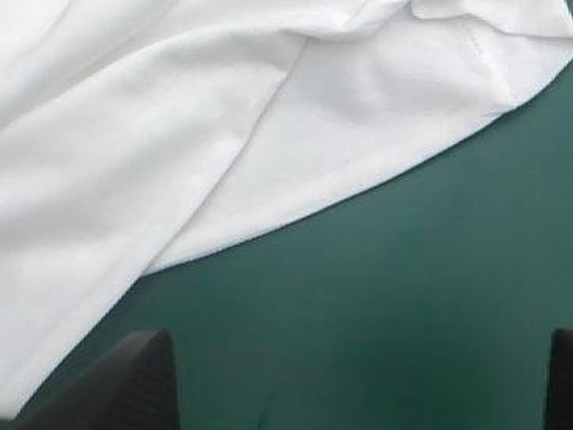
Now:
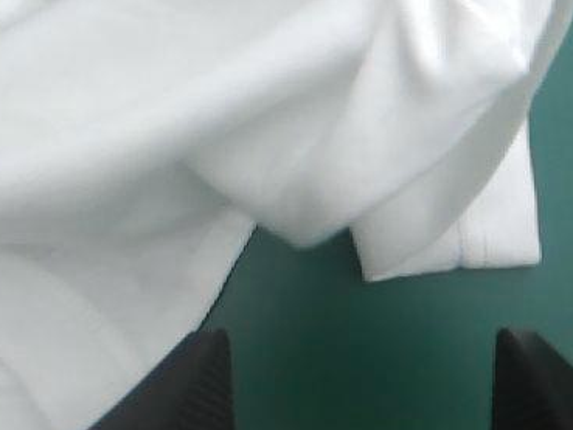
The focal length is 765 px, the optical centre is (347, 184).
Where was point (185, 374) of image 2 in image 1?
on the gripper
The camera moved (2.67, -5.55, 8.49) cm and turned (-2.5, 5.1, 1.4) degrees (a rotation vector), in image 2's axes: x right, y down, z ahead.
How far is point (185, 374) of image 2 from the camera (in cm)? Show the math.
In image 1: it moves with the camera, so can't triangulate
Estimated depth ~ 10.1 cm
